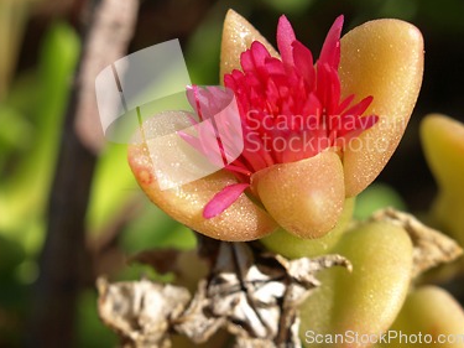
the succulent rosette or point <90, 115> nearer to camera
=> The succulent rosette
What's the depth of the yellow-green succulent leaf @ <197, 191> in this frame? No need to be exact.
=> 131 mm
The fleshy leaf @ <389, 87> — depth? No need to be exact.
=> 131 mm
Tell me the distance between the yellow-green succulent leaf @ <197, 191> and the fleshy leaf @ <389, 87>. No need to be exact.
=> 21 mm
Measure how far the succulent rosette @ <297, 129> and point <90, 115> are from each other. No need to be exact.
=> 52 mm
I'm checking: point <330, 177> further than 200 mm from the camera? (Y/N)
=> N
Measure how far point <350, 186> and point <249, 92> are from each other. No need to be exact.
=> 14 mm
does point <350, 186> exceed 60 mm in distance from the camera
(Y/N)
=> Y
